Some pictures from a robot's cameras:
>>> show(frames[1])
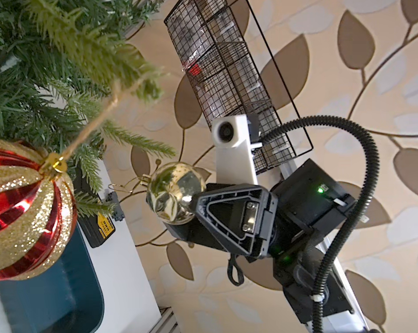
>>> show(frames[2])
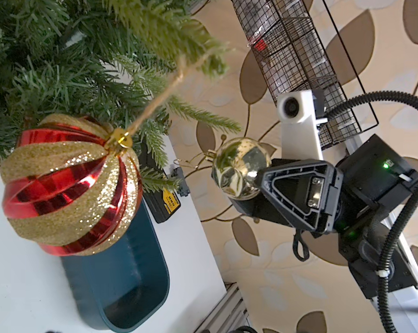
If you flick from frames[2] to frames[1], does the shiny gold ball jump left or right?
left
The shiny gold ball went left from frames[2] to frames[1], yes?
yes
